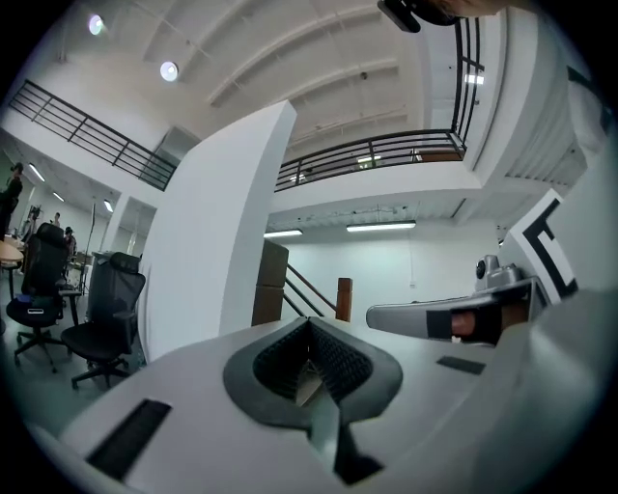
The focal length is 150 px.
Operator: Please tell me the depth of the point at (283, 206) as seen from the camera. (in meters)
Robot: Looks like 2.54 meters.
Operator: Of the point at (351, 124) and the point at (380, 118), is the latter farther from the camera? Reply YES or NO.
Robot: NO
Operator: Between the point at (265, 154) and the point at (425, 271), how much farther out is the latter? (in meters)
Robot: by 1.66 meters
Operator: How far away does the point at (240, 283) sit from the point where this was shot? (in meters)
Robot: Approximately 0.37 meters.
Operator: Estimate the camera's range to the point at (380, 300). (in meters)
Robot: 2.42 meters from the camera.
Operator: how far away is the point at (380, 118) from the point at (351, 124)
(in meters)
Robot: 0.95 meters
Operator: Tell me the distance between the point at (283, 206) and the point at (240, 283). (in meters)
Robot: I get 2.32 meters.
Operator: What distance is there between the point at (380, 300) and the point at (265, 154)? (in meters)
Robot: I'd say 2.81 meters.
